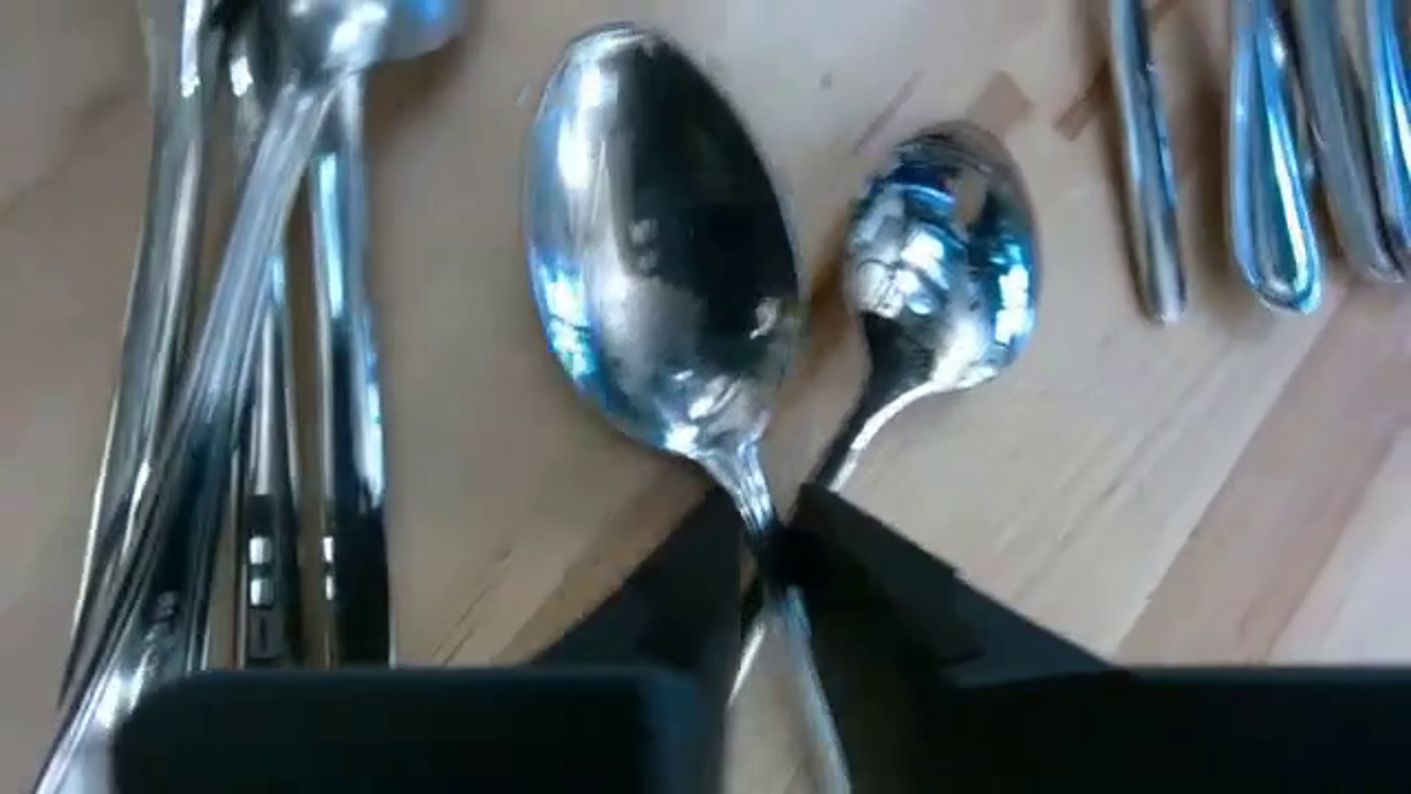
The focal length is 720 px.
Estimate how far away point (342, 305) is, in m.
0.102
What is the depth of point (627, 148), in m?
0.107
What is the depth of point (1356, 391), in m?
0.142
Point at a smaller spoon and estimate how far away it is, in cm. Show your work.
Position in the image: (938, 243)
Edges: (850, 299), (1034, 320)
Apparent size = sqrt((1034 - 850)^2 + (320 - 299)^2) = 185 px
Actual size: about 3.2 cm
Distance from the camera = focal length * actual size / apparent size = 720 * 3.2 / 185 = 12.5 cm
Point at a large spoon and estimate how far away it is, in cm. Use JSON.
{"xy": [660, 263], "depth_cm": 10.7}
